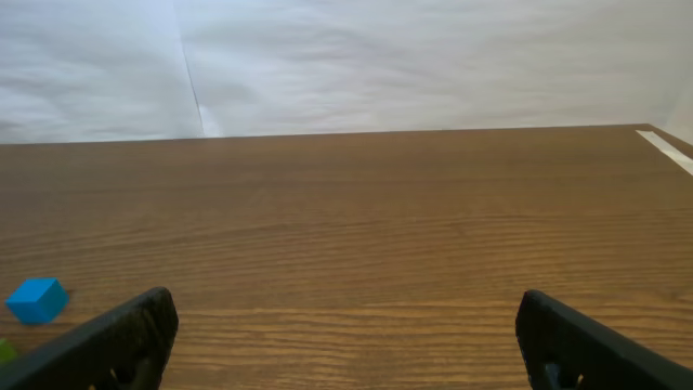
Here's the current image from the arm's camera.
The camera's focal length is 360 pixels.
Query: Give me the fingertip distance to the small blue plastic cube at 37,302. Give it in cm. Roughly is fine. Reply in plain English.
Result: Close to 33 centimeters.
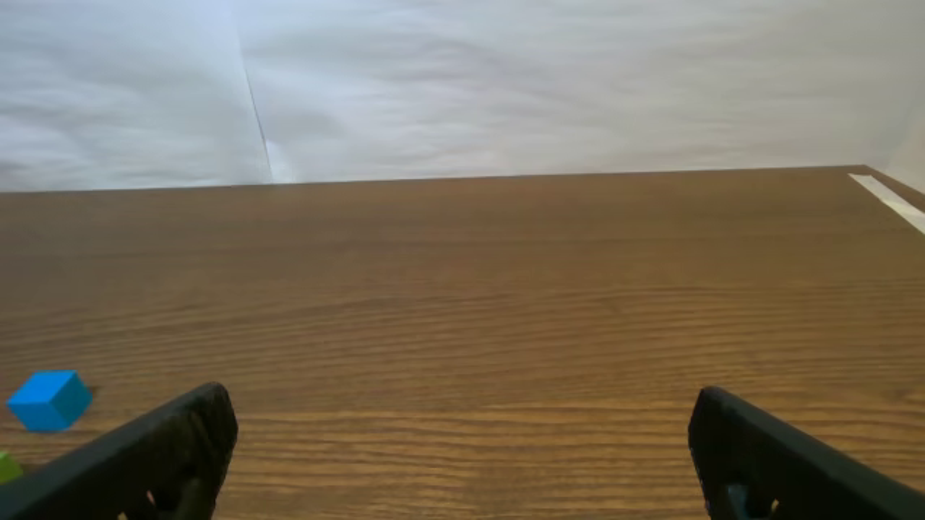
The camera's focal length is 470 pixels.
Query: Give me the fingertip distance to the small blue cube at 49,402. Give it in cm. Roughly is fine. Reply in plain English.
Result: Close to 33 centimeters.
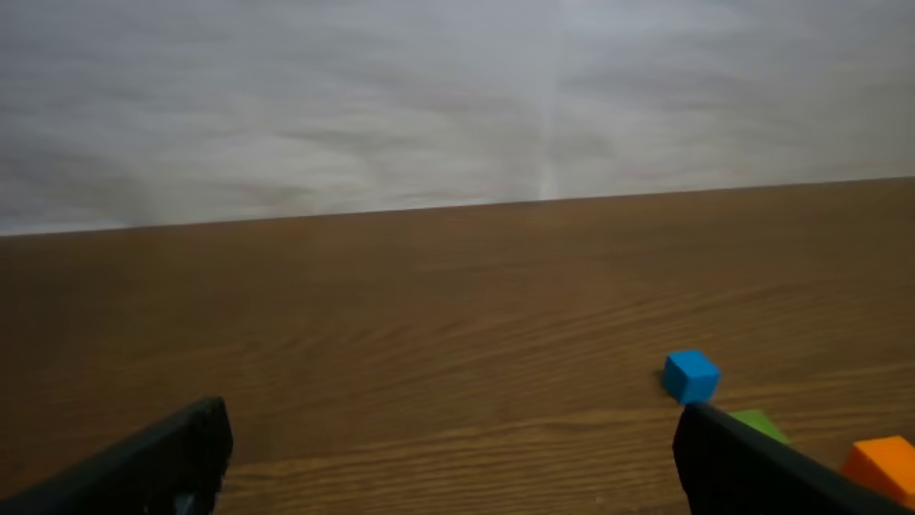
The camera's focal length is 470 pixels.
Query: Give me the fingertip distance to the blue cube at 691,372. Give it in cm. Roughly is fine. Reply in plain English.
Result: Close to 29 centimeters.
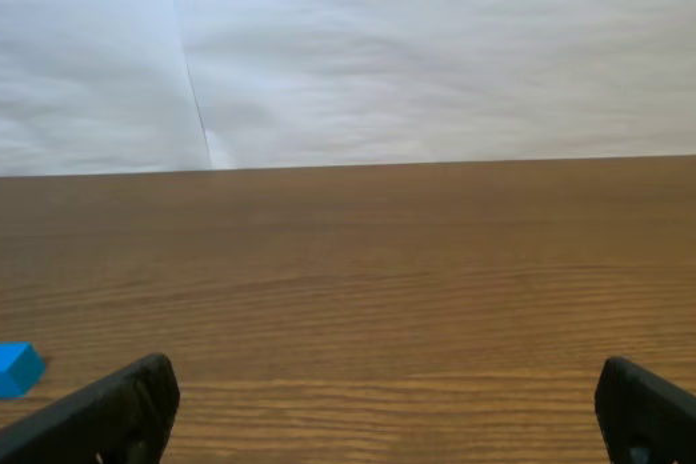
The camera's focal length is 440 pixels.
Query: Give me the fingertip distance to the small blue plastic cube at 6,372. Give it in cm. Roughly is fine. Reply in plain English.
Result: Close to 33 centimeters.
